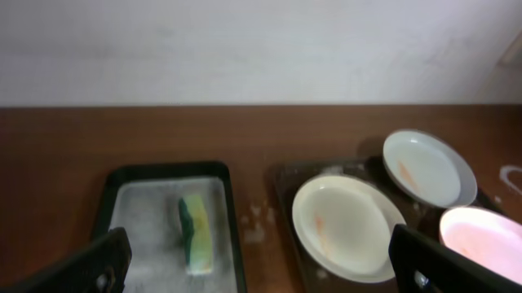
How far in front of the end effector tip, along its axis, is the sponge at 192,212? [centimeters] 21.2 centimeters.
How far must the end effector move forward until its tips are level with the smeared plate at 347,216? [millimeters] Still 277 millimeters.
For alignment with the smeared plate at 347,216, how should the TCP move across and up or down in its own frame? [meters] It's 0.143 meters to the right and 0.228 meters down in the gripper's frame.
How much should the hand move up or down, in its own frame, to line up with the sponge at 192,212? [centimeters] For the arm to point straight at the sponge at 192,212, its up/down shift in the end effector's frame is 16.6 centimeters down.
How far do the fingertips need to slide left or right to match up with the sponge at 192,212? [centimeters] I'd say 9.3 centimeters to the left.
